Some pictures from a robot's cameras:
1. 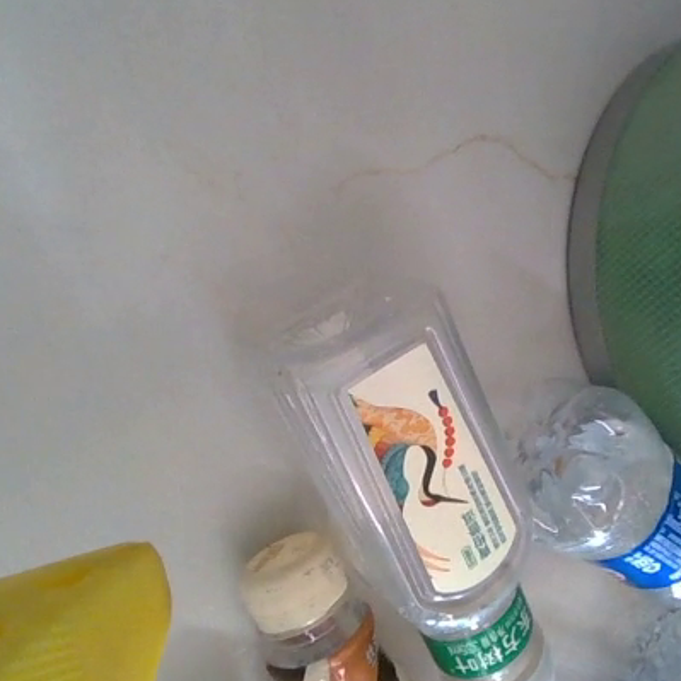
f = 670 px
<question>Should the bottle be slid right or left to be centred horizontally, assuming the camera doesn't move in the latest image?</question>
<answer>left</answer>
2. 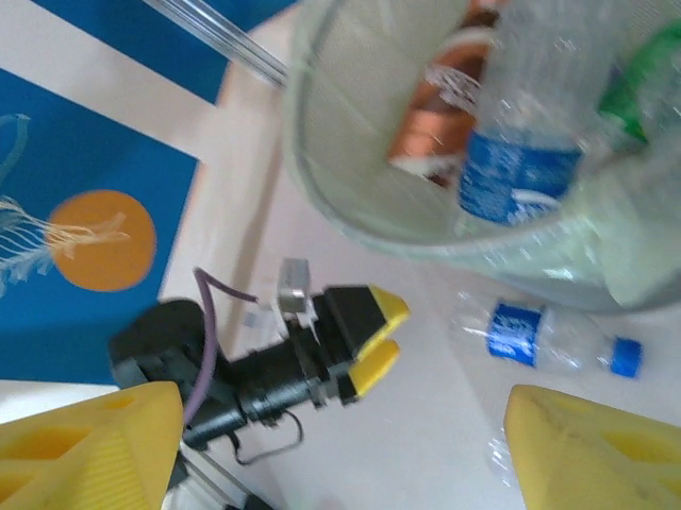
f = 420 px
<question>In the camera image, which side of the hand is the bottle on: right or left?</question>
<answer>right</answer>
